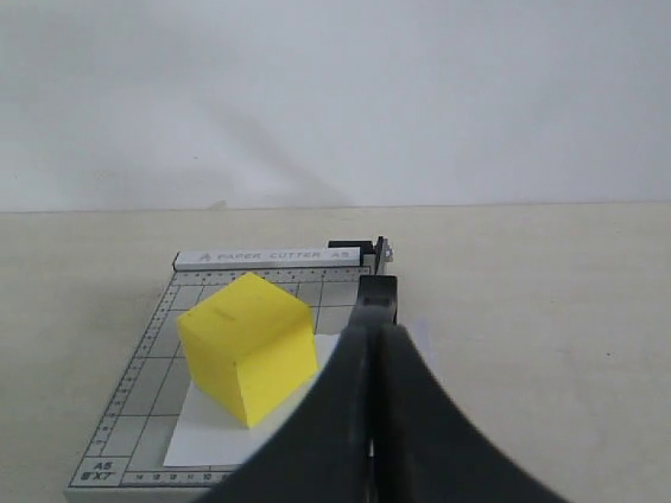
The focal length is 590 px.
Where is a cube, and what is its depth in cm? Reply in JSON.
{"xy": [246, 339], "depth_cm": 35.6}
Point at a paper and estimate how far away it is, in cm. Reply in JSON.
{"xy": [207, 438], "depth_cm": 36.8}
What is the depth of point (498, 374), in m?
0.446
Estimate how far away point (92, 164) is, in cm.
64.9
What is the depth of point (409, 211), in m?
0.642
